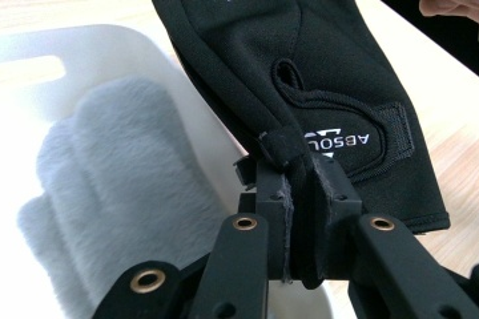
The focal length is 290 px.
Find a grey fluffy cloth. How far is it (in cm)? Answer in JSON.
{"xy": [128, 209], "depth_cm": 18.0}
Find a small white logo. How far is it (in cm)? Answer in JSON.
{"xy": [325, 140], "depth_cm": 10.7}
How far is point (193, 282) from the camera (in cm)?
6.3
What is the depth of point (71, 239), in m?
0.17
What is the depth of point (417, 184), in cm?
11.0
